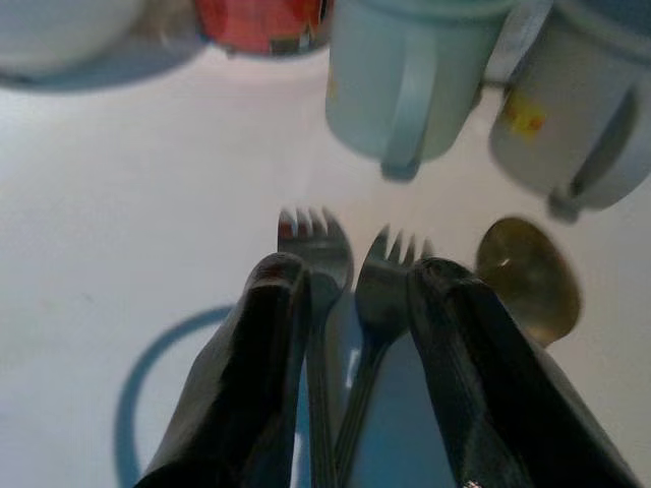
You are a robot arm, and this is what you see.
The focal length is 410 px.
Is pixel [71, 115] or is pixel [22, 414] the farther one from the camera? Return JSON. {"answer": "pixel [71, 115]"}
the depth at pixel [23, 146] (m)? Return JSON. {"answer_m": 0.200}
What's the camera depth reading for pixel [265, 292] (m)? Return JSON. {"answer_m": 0.081}
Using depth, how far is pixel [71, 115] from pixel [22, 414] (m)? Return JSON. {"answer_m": 0.155}
